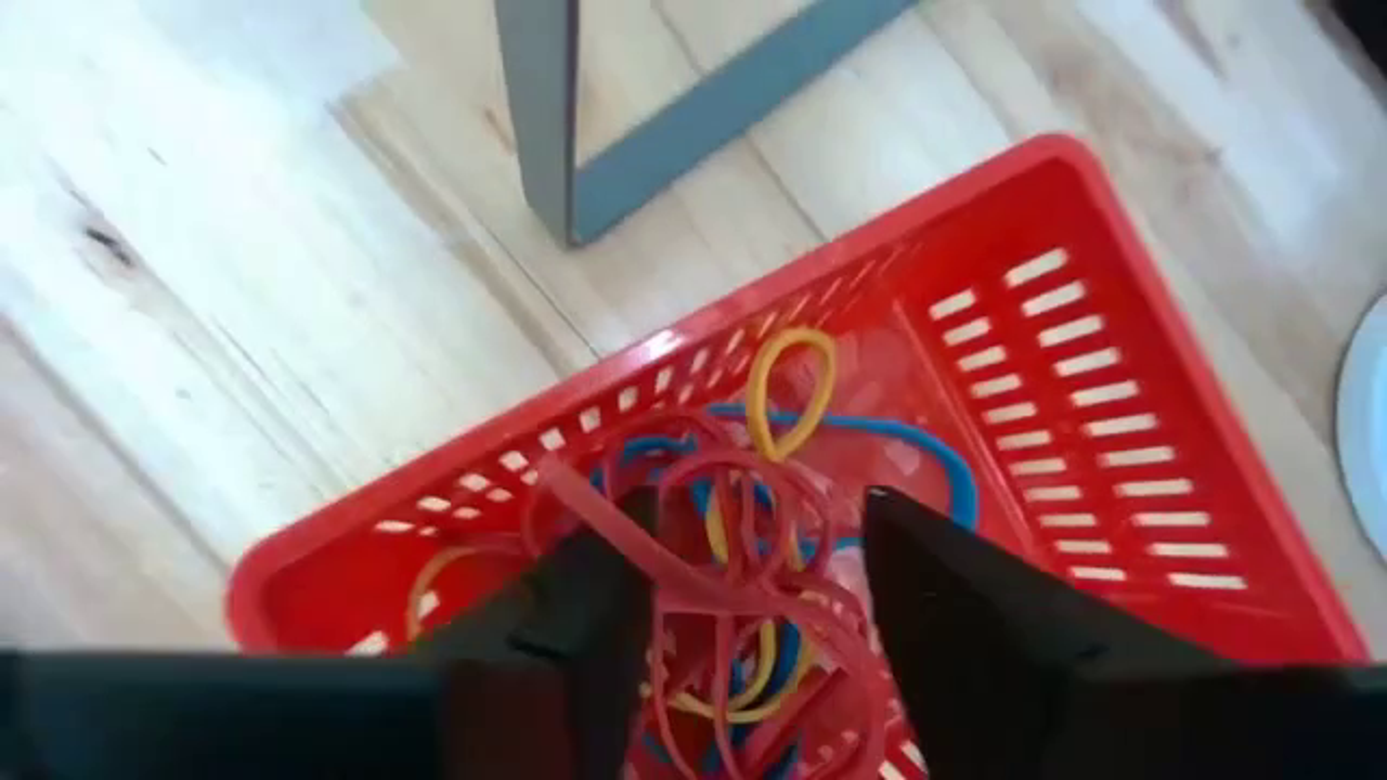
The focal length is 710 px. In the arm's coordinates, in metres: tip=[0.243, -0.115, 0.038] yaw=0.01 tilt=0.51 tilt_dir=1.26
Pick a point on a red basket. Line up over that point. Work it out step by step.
Red basket: pixel (989, 300)
Going straight down, the gripper lands at: (734, 507)
Gap right in the picture ≈ 0.058 m
Gap up in the picture ≈ 0.043 m
Picture right, in the arm's axes = (cos(yaw), sin(yaw)) = (cos(0.01), sin(0.01)) = (1.000, 0.010)
Picture up, in the arm's axes = (-sin(yaw), cos(yaw)) = (-0.010, 1.000)
Move = gap right × picture right + gap up × picture up = 0.058 × (1.000, 0.010) + 0.043 × (-0.010, 1.000) = (0.058, 0.044) m
Goal = tip + move = (0.243, -0.115) + (0.058, 0.044) = (0.301, -0.071) m
Distance to move = √(0.058² + 0.044²) = 0.073 m
Lined up to begin with (within 0.02 m)? 0.073 ≥ 0.02, so no
